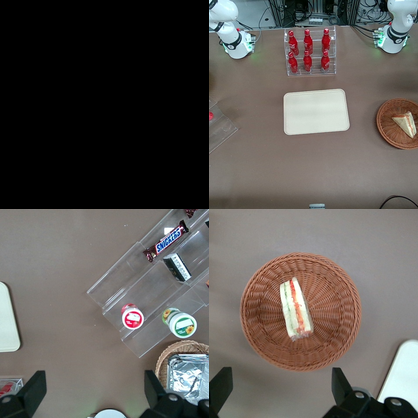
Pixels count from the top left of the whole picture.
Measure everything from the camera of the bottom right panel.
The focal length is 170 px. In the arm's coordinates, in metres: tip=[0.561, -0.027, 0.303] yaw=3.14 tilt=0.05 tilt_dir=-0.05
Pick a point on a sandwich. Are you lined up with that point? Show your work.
Sandwich: pixel (296, 308)
Going straight down, the gripper lands at: (293, 327)
Offset right in the image: about 0.005 m
Offset up in the image: about 0.035 m
Image right, in the arm's axes = (cos(yaw), sin(yaw)) = (cos(3.14), sin(3.14)) = (-1.000, 0.002)
Image up, in the arm's axes = (-sin(yaw), cos(yaw)) = (-0.002, -1.000)
Move = offset right * image right + offset up * image up = 0.005 * (-1.000, 0.002) + 0.035 * (-0.002, -1.000) = (-0.005, -0.035) m
Target = tip + move = (0.561, -0.027) + (-0.005, -0.035) = (0.556, -0.062) m
Length of the move = sqrt((-0.005)^2 + (-0.035)^2) = 0.035 m
Lined up (within 0.02 m)? 0.035 >= 0.02, so no
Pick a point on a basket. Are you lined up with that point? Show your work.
Basket: pixel (343, 295)
Going straight down, the gripper lands at: (293, 327)
Offset right in the image: about 0.121 m
Offset up in the image: about 0.057 m
Image right, in the arm's axes = (cos(yaw), sin(yaw)) = (cos(3.14), sin(3.14)) = (-1.000, 0.002)
Image up, in the arm's axes = (-sin(yaw), cos(yaw)) = (-0.002, -1.000)
Move = offset right * image right + offset up * image up = 0.121 * (-1.000, 0.002) + 0.057 * (-0.002, -1.000) = (-0.121, -0.057) m
Target = tip + move = (0.561, -0.027) + (-0.121, -0.057) = (0.440, -0.084) m
Length of the move = sqrt((-0.121)^2 + (-0.057)^2) = 0.134 m
Lined up (within 0.02 m)? 0.134 >= 0.02, so no
